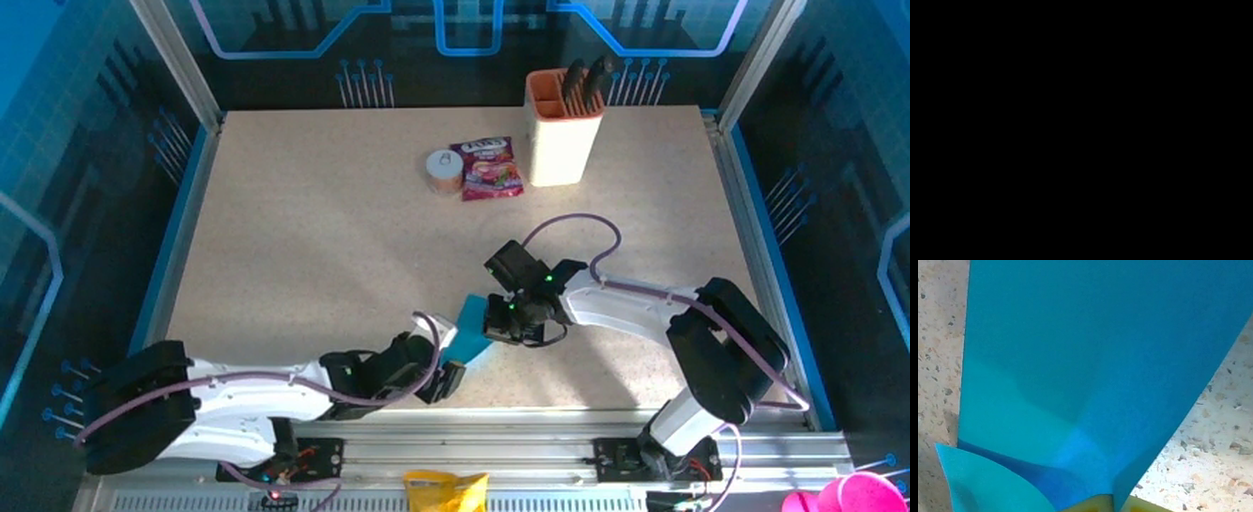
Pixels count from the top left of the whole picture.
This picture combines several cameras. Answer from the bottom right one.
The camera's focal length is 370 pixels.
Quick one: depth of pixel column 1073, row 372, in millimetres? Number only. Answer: 112
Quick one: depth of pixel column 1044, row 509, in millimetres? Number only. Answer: 140
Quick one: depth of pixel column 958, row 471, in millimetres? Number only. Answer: 156
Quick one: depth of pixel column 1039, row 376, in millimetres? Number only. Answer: 119
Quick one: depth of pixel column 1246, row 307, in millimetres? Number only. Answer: 85
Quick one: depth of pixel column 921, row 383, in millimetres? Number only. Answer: 155
